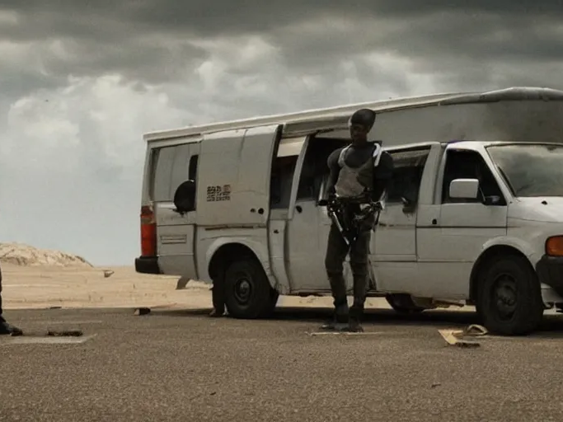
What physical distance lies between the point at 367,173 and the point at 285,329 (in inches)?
75.1

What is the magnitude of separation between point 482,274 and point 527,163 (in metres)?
1.15

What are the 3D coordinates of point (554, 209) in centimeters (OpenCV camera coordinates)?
(243, -1, 1169)

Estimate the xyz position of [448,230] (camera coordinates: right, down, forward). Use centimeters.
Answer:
(160, 19, 1258)

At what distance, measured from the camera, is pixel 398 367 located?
8.95m

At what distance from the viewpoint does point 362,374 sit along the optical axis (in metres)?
8.53

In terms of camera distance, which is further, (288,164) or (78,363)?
(288,164)

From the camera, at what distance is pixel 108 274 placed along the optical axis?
29.9 meters

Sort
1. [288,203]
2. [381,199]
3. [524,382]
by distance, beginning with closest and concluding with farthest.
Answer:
[524,382]
[381,199]
[288,203]

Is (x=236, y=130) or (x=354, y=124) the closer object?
(x=354, y=124)

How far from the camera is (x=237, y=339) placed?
37.7 feet

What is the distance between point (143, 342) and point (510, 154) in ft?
13.1

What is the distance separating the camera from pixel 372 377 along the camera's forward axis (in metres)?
8.34

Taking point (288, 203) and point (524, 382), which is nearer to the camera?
point (524, 382)

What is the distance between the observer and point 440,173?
1284 centimetres

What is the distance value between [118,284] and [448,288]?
14.6 metres

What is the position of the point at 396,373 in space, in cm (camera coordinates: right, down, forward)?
(75, 106, 855)

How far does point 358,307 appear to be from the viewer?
1209cm

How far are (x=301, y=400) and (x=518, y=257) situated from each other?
16.6ft

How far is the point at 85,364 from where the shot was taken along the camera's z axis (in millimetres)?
9372

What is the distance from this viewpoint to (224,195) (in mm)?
15538

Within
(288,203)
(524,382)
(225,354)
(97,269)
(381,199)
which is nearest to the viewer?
(524,382)

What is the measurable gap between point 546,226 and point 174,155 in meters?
6.17
